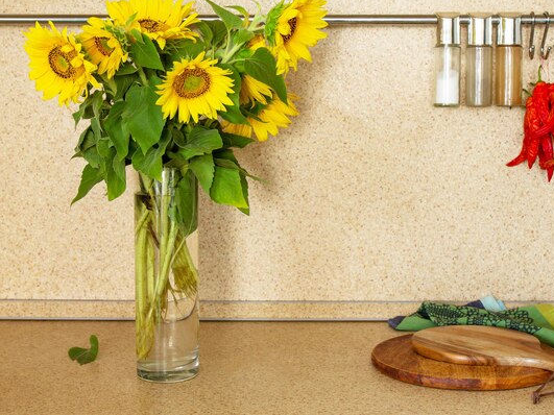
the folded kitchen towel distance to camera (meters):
1.96
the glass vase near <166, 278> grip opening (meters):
0.08
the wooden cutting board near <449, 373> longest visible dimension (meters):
0.24
